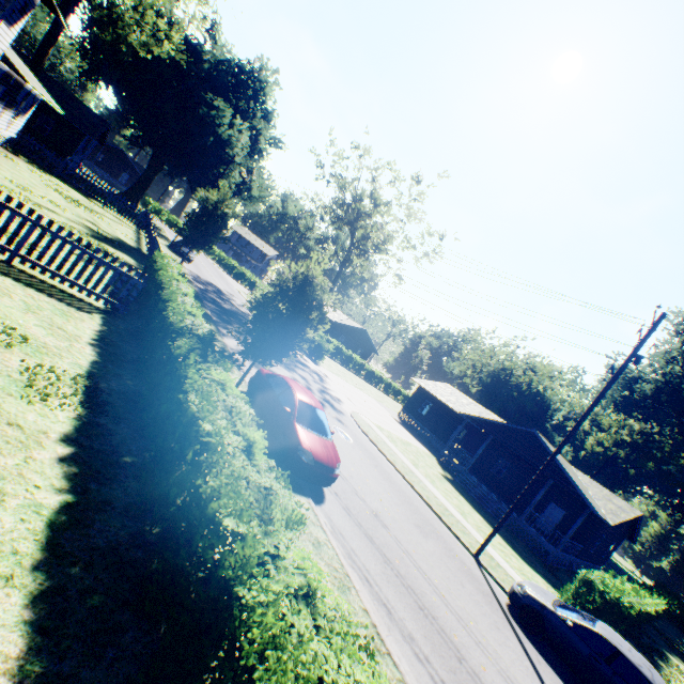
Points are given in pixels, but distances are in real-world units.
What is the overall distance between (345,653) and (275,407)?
775cm

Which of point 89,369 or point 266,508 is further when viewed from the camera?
point 89,369

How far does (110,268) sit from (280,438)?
7492 mm

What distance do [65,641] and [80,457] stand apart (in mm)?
2662

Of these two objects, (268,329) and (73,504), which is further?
(268,329)

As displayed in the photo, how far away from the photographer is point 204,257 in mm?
59000

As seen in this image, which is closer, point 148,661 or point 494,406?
point 148,661

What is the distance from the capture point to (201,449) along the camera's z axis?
4973 mm

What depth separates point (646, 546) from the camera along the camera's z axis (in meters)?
74.8

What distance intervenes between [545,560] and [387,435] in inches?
483

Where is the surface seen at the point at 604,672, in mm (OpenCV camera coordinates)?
(7144, 9007, 9312)

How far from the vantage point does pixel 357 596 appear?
656 cm

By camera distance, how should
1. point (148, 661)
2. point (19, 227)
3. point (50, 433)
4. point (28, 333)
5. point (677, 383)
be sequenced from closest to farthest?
point (148, 661) < point (50, 433) < point (28, 333) < point (19, 227) < point (677, 383)

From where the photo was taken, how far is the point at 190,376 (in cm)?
649

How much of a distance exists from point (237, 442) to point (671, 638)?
4405 centimetres

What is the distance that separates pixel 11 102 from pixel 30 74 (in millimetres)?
3344

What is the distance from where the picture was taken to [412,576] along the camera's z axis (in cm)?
886

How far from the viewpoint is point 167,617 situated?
3.76 meters

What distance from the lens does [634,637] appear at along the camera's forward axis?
19578 mm

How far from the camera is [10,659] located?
2961 mm

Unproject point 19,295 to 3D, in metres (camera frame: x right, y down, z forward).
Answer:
(-7.81, -1.13, 8.29)

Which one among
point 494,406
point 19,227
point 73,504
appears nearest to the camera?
point 73,504

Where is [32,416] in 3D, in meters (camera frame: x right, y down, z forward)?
(-4.88, 1.17, 5.39)
